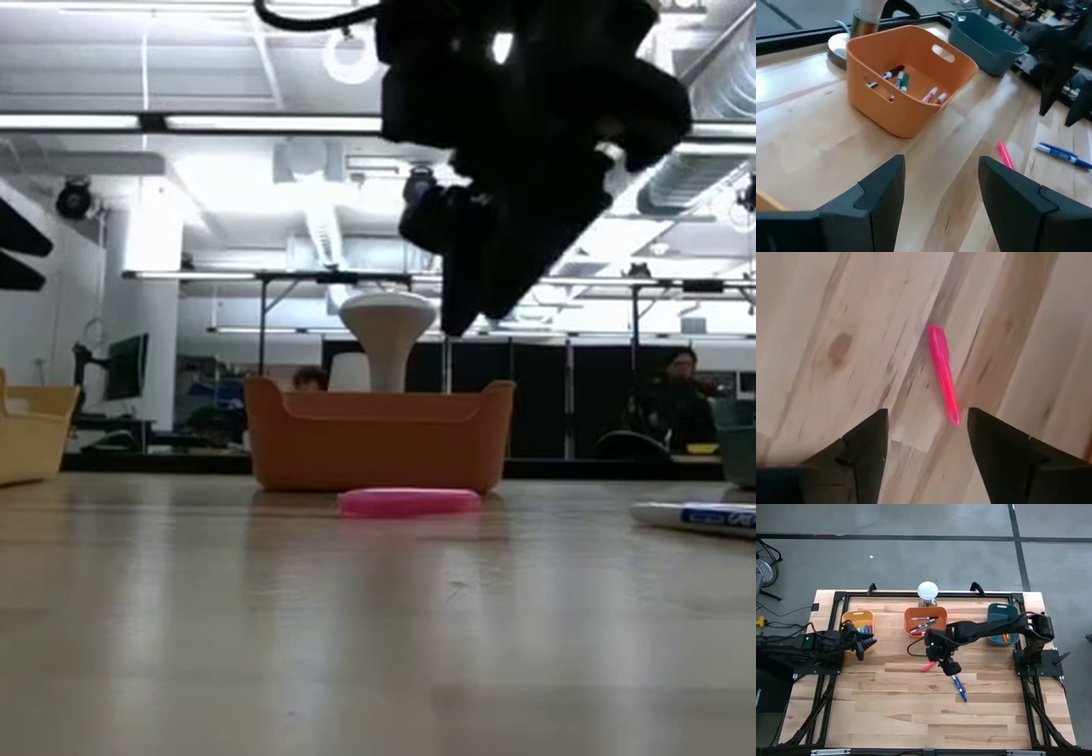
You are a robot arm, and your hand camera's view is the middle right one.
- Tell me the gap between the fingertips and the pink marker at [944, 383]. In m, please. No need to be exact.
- My estimate: 0.09 m.
